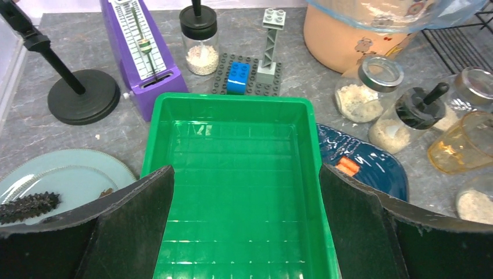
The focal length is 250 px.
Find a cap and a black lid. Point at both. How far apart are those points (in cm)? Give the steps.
Cap: pixel (381, 72), depth ≈ 39.2 cm
Black lid: pixel (199, 25), depth ≈ 40.5 cm
Offset in the image plane ≈ 29.9 cm
Depth offset = 40.5 − 39.2 = 1.3 cm
Straight-line distance = √(offset in the image plane² + depth offset²) = √(29.9² + 1.3²) = 29.9 cm
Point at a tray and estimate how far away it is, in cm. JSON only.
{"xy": [247, 231], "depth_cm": 35.8}
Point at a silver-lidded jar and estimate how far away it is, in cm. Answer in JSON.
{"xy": [367, 85], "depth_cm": 39.4}
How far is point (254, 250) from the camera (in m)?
0.347
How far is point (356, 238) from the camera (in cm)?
10.0
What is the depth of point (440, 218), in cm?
7.5
